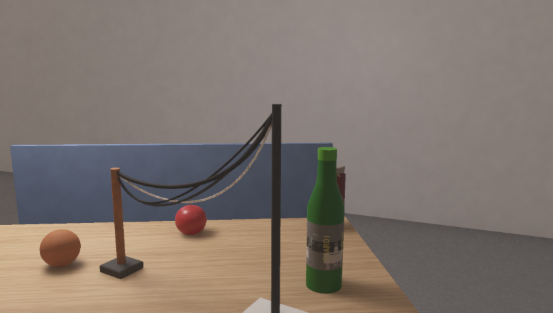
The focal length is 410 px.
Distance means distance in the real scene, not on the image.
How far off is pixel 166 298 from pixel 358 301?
0.299 metres

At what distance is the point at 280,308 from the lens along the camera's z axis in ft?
1.927

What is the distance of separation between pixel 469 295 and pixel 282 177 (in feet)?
5.062

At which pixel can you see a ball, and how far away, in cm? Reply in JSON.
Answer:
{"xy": [60, 248], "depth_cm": 71.9}

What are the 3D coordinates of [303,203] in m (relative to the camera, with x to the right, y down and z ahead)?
(0.082, 0.143, 1.239)

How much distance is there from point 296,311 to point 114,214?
353mm

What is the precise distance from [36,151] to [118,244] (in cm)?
60.3

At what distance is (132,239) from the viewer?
2.868 feet

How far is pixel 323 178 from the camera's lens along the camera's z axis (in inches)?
25.17

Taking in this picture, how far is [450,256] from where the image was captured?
2.648 meters

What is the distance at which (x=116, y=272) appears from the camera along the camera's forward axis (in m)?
0.701

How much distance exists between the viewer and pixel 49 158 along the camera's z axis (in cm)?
114.8

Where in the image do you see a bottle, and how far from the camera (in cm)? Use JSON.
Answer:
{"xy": [325, 227], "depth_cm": 63.8}

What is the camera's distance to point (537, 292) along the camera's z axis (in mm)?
2206

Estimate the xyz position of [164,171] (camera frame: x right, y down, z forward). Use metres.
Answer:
(-0.322, 0.044, 1.184)

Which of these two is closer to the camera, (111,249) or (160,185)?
(160,185)

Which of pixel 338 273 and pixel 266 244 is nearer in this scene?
pixel 338 273

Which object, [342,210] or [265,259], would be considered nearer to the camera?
[342,210]

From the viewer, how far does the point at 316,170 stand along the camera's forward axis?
4.012ft
